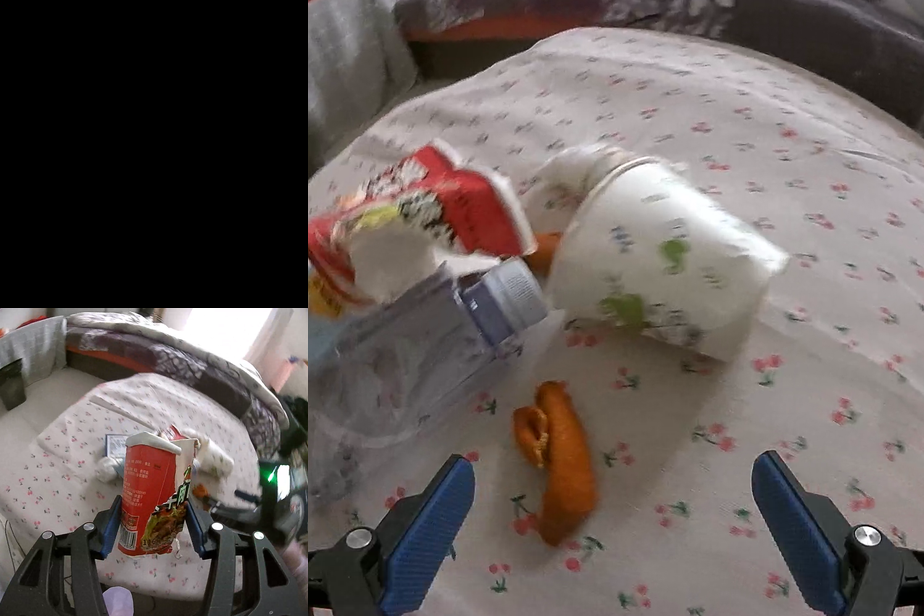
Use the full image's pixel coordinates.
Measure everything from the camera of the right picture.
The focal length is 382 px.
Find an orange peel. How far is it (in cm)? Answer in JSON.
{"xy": [560, 467], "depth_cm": 13.7}
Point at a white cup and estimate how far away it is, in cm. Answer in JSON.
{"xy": [665, 270], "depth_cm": 13.7}
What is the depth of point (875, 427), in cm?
14.9
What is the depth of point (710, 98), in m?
0.247
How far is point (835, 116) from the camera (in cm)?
24.2
